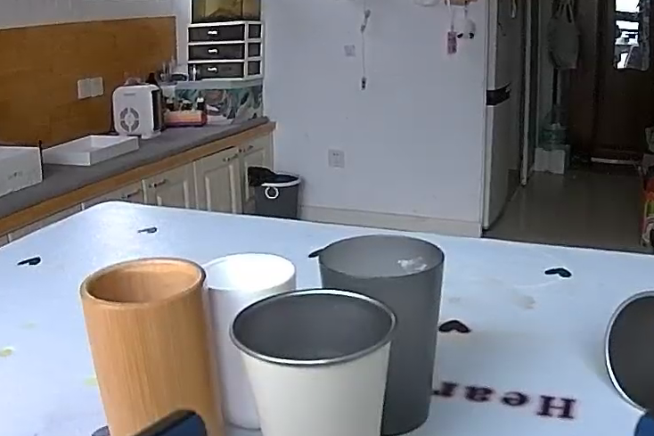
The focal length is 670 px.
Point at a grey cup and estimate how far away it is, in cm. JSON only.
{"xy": [399, 282], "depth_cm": 34.3}
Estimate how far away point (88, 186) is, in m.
1.882
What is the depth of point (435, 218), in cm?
297.7
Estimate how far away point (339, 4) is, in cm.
276.8
